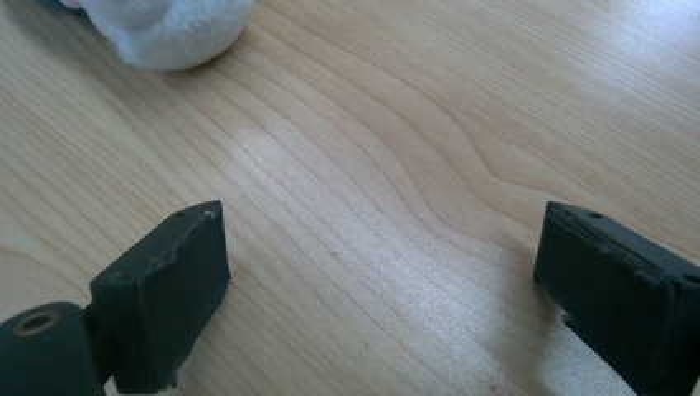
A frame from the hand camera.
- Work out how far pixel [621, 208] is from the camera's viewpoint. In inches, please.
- 4 inches or so.
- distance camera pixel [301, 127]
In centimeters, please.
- Close to 13 centimeters.
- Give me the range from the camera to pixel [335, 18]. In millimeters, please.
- Looks like 152 millimeters.
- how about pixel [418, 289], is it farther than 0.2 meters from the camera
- no
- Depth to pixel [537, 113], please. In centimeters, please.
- 13 centimeters or so.
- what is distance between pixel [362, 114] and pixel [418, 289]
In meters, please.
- Looks like 0.06 meters.
